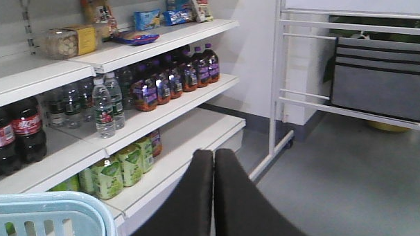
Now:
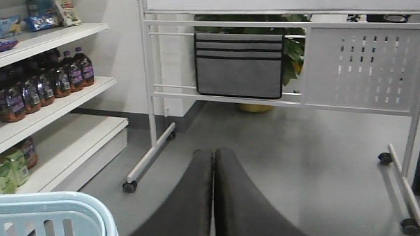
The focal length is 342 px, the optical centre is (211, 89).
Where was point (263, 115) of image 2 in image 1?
[397, 137]
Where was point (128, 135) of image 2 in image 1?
[243, 137]
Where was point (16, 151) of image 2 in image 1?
[146, 140]
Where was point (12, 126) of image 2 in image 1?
[145, 116]
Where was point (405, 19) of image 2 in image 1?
out of view
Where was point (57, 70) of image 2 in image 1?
[187, 65]
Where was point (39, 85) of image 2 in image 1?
[170, 77]
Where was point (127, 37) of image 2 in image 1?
[254, 35]
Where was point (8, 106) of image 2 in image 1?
[143, 96]
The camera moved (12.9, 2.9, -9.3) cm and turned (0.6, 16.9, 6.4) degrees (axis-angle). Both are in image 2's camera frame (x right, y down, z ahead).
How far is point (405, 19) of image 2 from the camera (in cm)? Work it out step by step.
Match in image 1: out of view, so can't triangulate
Depth ≈ 130.9 cm
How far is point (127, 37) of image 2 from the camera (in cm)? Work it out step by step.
Match in image 1: (254, 35)
Lens distortion: small
With the camera's turn undone = (254, 35) rotated by (-0.6, -16.9, -6.4) degrees = (146, 39)
Disparity in x = 146 − 127 = 19 px
Pixels from centre = 146 − 211 = -65 px
Depth = (focal length × move right − pixels from centre × move ahead) / disparity = (342 × 12.9 − (-65) × (-9.3)) / 19 = (4411.8 − 604.5) / 19 = 3807.3 / 19 = 200.4 cm
